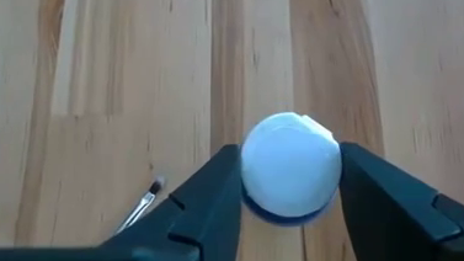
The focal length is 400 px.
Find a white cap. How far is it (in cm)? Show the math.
Position in the image: (292, 164)
Opposite edges: (291, 113), (291, 217)
Span in the image = 217 - 113 = 104 px
Actual span ≈ 2.6 cm
Depth = focal length · actual span / span in the image = 400 · 2.6 / 104 = 10.0 cm
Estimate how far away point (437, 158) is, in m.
0.197
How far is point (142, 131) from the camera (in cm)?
20.9
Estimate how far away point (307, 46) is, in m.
0.218
